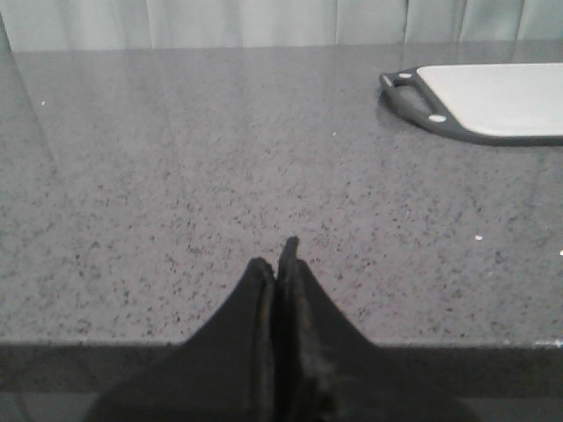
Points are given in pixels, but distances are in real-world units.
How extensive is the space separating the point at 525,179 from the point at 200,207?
0.769ft

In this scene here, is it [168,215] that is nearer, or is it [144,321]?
[144,321]

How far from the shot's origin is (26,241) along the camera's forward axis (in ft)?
0.880

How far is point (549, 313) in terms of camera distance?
205 millimetres

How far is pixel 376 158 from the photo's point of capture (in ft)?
1.155

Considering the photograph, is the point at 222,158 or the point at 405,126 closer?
the point at 222,158

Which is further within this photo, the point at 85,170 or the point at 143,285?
the point at 85,170

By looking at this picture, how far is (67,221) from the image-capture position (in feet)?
0.935

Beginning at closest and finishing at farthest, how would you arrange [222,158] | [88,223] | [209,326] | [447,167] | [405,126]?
[209,326]
[88,223]
[447,167]
[222,158]
[405,126]

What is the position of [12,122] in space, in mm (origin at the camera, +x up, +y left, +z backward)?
(71, 277, -448)

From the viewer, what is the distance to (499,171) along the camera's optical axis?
32.7 cm

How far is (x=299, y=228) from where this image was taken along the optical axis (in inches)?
10.68

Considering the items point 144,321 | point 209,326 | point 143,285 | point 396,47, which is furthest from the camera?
point 396,47

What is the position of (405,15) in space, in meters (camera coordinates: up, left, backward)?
(0.287, -0.200, -0.707)

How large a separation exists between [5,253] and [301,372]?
0.823 feet

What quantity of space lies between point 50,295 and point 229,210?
0.114 metres

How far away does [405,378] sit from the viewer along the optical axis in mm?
65

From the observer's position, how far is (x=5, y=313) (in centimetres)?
21.6

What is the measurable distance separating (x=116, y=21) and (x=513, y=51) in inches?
24.87

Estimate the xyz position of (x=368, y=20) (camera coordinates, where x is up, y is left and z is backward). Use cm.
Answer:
(28.1, -14.1, -71.3)

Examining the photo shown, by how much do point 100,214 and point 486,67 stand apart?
19.50 inches

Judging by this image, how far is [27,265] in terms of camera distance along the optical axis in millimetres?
248

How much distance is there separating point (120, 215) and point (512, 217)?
25.4 centimetres
